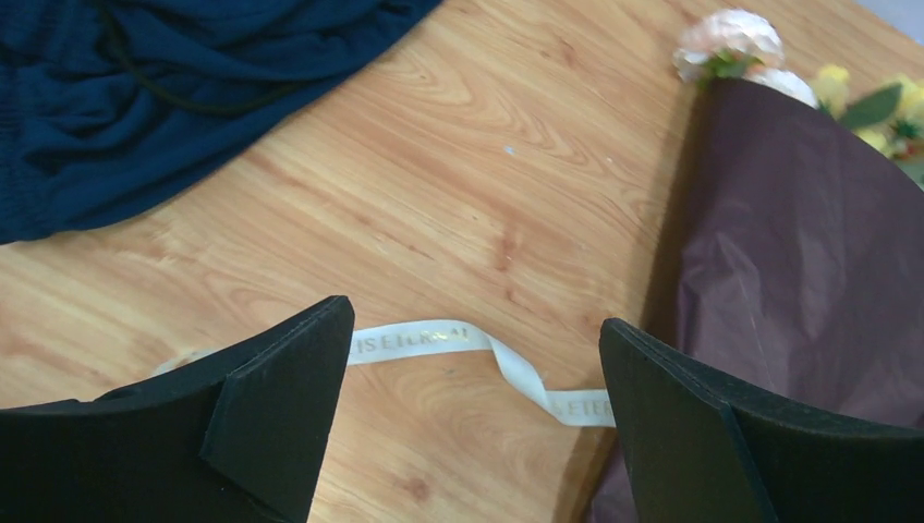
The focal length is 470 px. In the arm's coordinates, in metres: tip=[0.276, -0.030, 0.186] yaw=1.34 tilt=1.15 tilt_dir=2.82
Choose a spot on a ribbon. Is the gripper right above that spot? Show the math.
Ribbon: pixel (392, 342)
Going straight down, the gripper lands at: (418, 361)
Error right in the image ≈ -0.017 m
Error up in the image ≈ 0.011 m
Image right, in the arm's axes = (cos(yaw), sin(yaw)) = (cos(1.34), sin(1.34)) = (0.229, 0.973)
Image up, in the arm's axes = (-sin(yaw), cos(yaw)) = (-0.973, 0.229)
Move = error right * image right + error up * image up = -0.017 * (0.229, 0.973) + 0.011 * (-0.973, 0.229) = (-0.015, -0.014) m
Target = tip + move = (0.276, -0.030) + (-0.015, -0.014) = (0.261, -0.044) m
Length of the move = sqrt((-0.015)^2 + (-0.014)^2) = 0.021 m
Lined up (within 0.02 m)? 0.021 >= 0.02, so no
